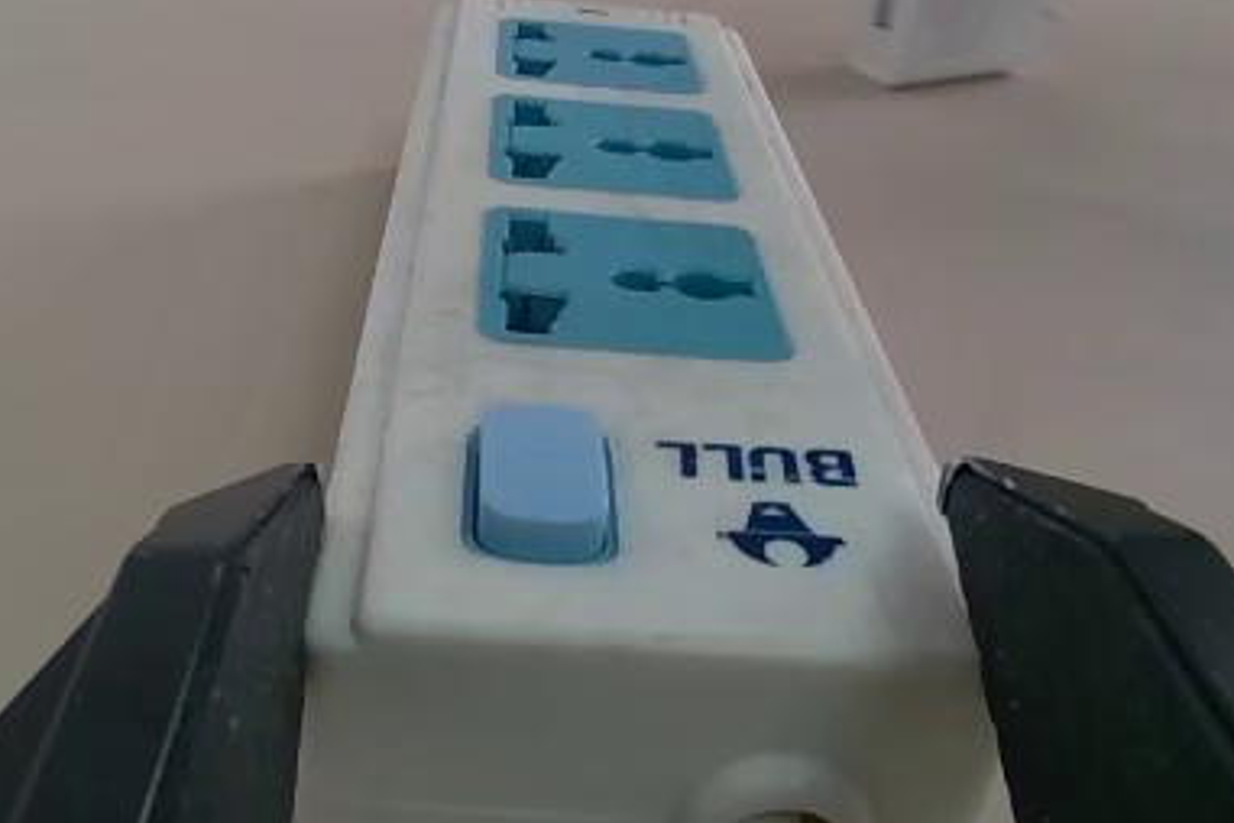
Question: how far is it the switch @ 545,468 to the power strip @ 639,607
Tell me briefly.
Answer: Going straight from the switch @ 545,468 to the power strip @ 639,607 covers 1.5 centimetres.

Question: The switch @ 545,468 width? Tell me briefly.
Answer: The estimated width of the switch @ 545,468 is 1.2 centimetres.

Question: distance camera the power strip @ 639,607
Tell me briefly.
Answer: Along the camera's viewing axis, the power strip @ 639,607 is 10.0 centimetres out.

Question: How far off is the switch @ 545,468 from whoever took this picture? Tell me briefly.
Answer: The switch @ 545,468 appears at a camera distance of 10.8 centimetres.

